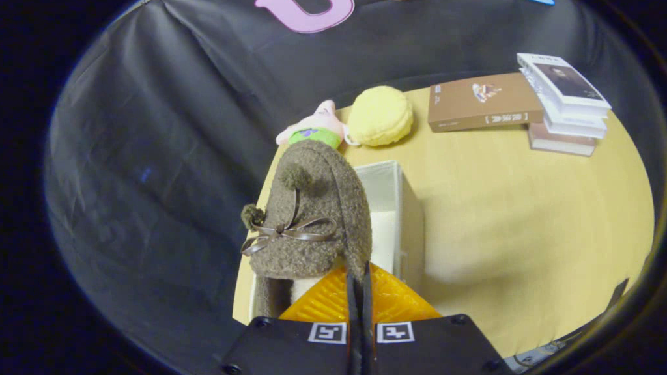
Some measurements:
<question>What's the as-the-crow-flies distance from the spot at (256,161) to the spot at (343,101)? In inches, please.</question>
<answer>I get 19.4 inches.</answer>
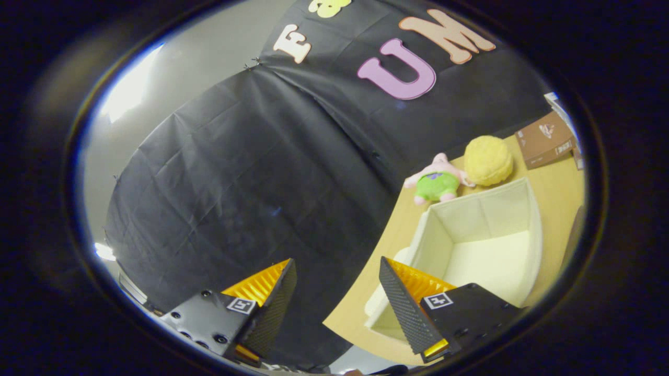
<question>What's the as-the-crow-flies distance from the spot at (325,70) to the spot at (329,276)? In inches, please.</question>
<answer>I get 49.1 inches.</answer>
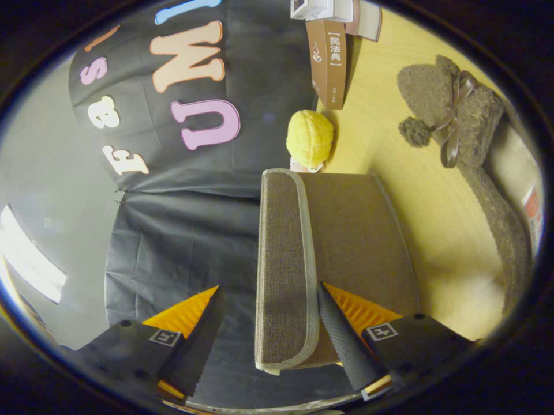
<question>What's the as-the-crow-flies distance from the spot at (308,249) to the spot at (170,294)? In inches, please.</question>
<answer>I get 39.8 inches.</answer>
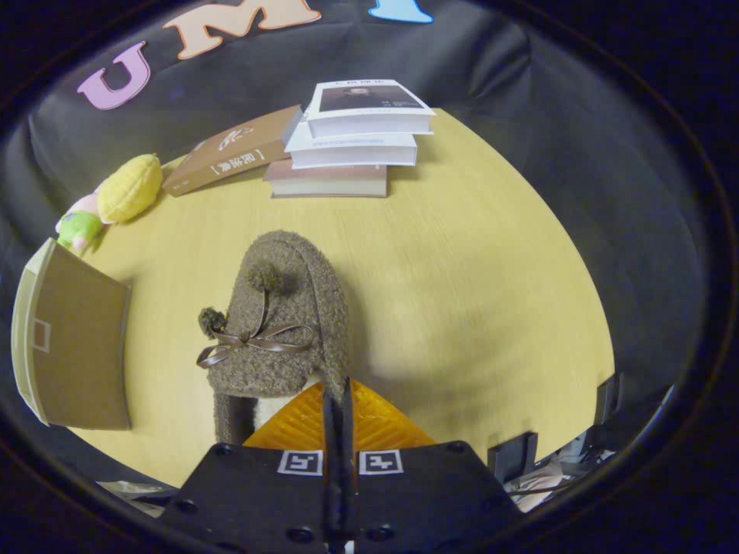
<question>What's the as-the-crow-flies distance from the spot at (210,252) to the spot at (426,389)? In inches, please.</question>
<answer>I get 12.9 inches.</answer>
